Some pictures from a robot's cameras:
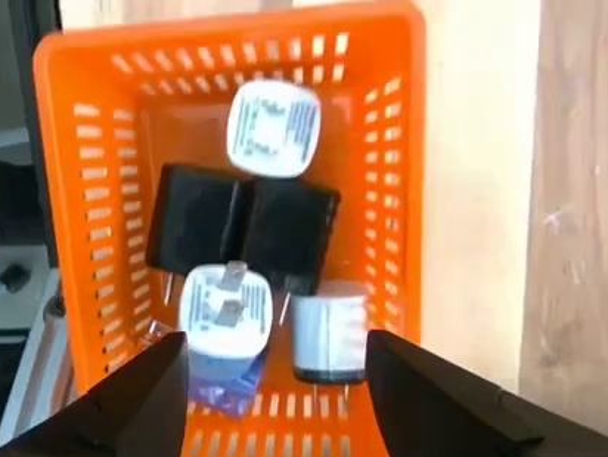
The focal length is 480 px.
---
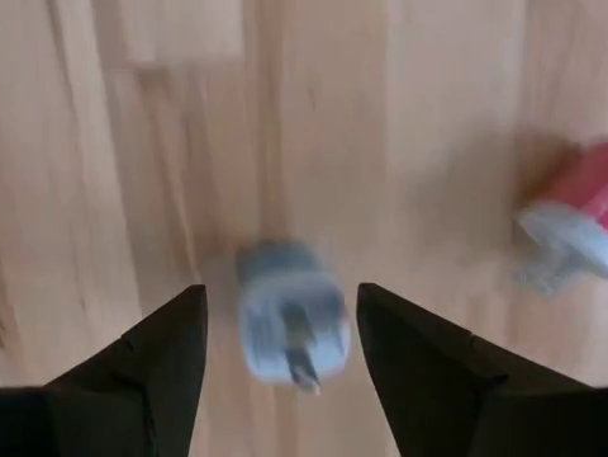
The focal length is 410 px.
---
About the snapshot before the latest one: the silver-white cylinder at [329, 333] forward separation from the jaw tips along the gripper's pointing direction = 0.059 m.
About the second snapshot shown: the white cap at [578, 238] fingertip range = 0.086 m.
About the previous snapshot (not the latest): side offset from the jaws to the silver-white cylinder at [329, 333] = Right: 0.021 m.
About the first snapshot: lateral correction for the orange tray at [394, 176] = Right.
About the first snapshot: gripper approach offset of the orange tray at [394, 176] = 0.055 m.
